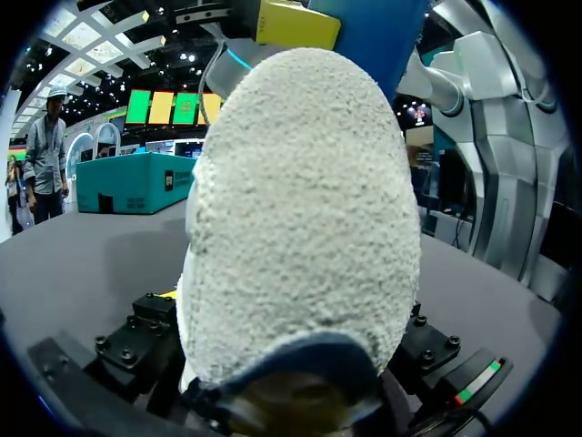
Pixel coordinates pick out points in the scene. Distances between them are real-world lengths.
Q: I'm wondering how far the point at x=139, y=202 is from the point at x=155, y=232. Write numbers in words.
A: sixteen centimetres
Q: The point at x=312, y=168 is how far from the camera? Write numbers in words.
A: five centimetres
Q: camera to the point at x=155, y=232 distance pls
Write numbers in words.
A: twenty-seven centimetres
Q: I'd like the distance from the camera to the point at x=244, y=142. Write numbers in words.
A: five centimetres
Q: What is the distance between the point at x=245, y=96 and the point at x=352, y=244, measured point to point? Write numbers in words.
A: six centimetres
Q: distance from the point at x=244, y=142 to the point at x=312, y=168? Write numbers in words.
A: two centimetres
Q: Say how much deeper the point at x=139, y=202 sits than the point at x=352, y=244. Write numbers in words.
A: thirty centimetres
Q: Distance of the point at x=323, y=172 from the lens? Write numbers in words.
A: five centimetres
